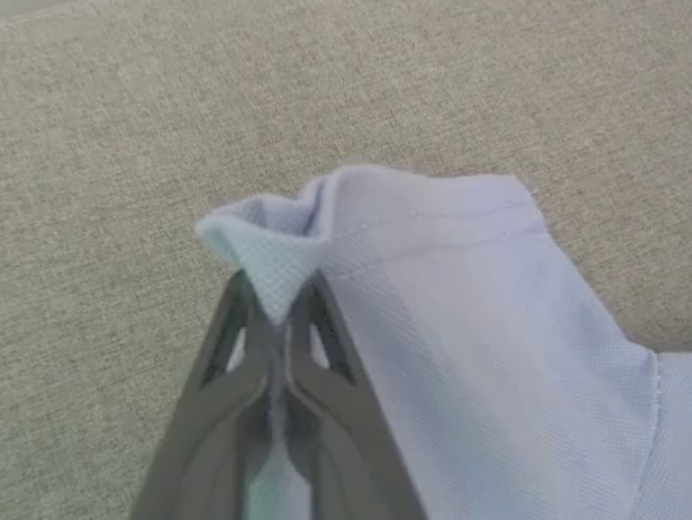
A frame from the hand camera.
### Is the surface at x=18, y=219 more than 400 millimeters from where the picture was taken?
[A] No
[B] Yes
[A]

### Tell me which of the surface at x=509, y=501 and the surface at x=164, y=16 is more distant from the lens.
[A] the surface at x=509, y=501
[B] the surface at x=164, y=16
[B]

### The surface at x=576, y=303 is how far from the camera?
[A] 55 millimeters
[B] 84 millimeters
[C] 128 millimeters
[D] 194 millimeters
[D]

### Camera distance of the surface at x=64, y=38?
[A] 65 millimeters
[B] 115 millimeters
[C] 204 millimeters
[C]

